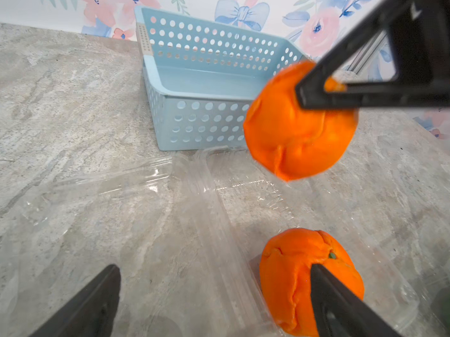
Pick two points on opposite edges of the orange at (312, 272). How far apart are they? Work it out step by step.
True size ≈ 6.7 cm
Edges: (269, 309), (342, 247)
Apparent size = √((342 - 269)² + (309 - 247)²) = 96 px
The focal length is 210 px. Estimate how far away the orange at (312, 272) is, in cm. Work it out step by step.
Distance from the camera = focal length × true size / apparent size = 210 × 6.7 / 96 = 14.7 cm
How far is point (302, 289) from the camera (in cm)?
13.6
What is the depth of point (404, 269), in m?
0.252
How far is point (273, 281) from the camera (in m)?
0.153
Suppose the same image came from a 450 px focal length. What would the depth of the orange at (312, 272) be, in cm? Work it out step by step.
Distance from the camera = focal length × true size / apparent size = 450 × 6.7 / 96 = 31.4 cm
